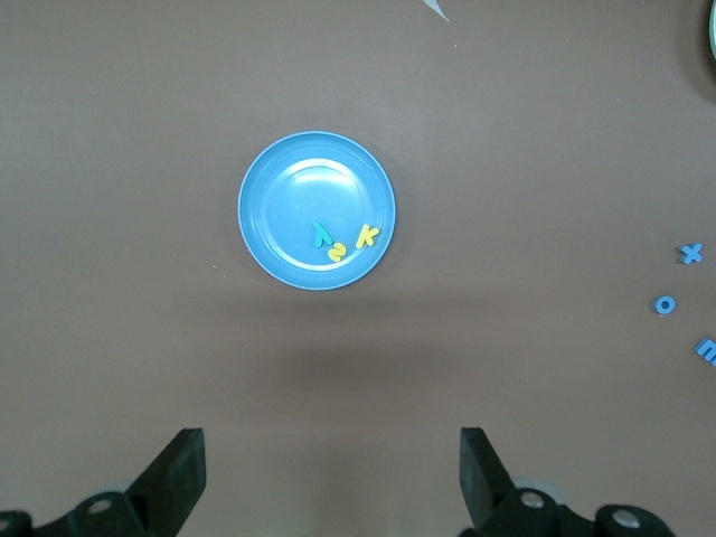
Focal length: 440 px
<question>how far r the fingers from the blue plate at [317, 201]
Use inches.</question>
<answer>16.9 in</answer>
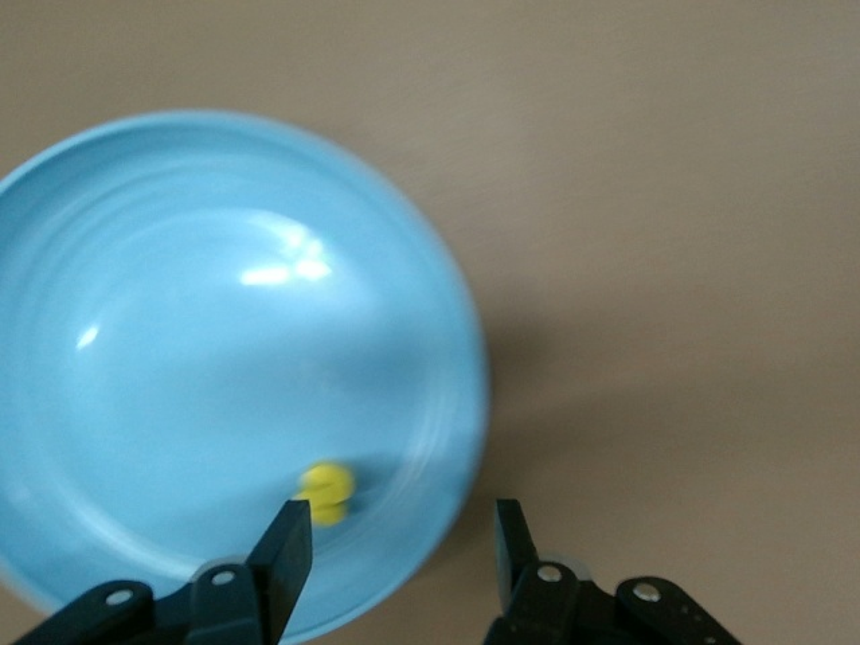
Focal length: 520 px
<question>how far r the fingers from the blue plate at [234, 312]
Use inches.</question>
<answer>4.1 in</answer>
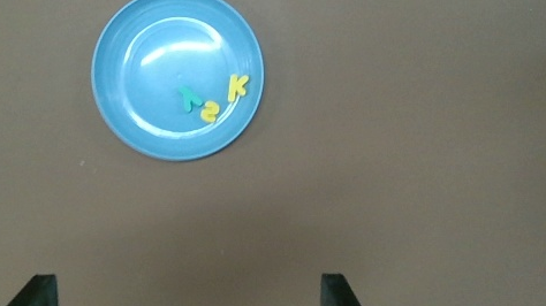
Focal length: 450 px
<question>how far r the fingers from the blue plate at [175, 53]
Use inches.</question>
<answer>15.6 in</answer>
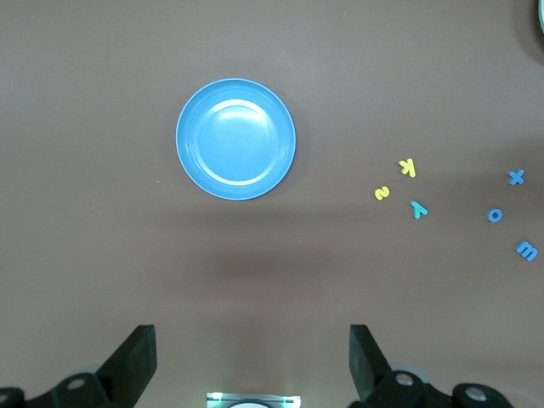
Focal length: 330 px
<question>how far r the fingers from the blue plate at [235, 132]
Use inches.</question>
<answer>17.4 in</answer>
